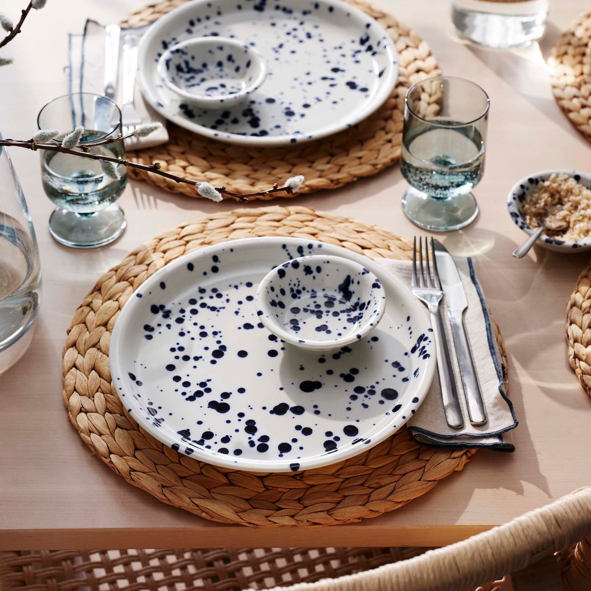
[request] How far back from the lens is the linen napkin @ (x=487, y=375)?
[reply] 0.865 metres
[request] Roughly how long would you say the glass tumbler @ (x=83, y=174) is?
[reply] 0.144 metres
[request] open gripper how much for the glass tumbler @ (x=83, y=174)?
[reply] 0.077 metres
[request] Is the breadth of the large dinner plate @ (x=256, y=372) smaller than 0.4 metres?
[reply] Yes
